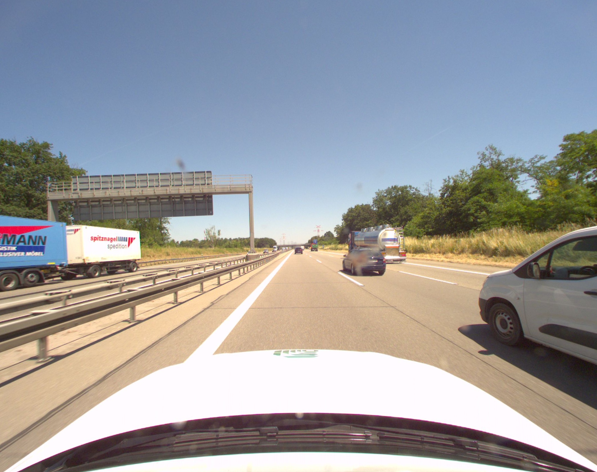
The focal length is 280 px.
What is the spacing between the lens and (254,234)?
27.7 meters

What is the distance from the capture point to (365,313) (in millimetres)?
6289

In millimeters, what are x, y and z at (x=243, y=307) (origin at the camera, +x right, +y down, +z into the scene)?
(-1424, 1825, 6988)

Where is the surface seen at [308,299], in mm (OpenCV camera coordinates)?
(273, 1830, 8032)

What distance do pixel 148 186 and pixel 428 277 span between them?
89.1 feet

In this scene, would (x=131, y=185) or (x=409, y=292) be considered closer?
(x=409, y=292)

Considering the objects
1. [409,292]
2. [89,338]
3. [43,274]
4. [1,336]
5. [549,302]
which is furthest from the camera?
[43,274]

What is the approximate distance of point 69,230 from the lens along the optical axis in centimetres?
1875

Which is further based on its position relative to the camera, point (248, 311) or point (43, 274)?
point (43, 274)

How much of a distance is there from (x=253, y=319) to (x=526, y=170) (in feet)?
208

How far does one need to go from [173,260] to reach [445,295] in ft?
163

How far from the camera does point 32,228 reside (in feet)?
52.8

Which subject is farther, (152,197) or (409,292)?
(152,197)

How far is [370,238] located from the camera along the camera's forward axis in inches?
1110

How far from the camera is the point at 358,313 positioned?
20.6 feet

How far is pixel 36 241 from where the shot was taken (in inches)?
636

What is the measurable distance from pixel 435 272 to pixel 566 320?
13.6m

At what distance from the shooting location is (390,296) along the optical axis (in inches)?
331

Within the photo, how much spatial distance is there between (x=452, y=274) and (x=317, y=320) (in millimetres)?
11872

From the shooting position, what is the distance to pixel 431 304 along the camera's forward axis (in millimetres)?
7111

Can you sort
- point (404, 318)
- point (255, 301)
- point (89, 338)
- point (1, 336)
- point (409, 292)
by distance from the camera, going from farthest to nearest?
point (409, 292) > point (255, 301) > point (404, 318) > point (89, 338) > point (1, 336)

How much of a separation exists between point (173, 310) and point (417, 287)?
8.21 metres

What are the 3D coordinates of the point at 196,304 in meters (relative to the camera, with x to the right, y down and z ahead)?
(-2.81, 1.86, 7.47)
